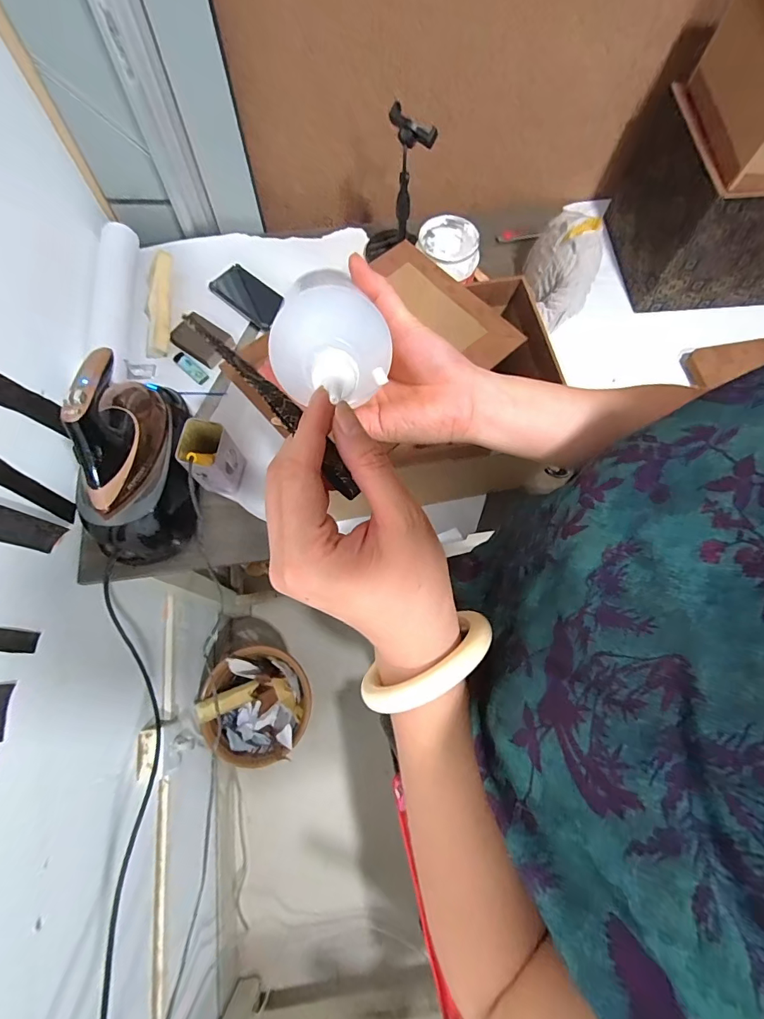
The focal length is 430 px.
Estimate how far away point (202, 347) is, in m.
0.81
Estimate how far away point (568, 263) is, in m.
0.76
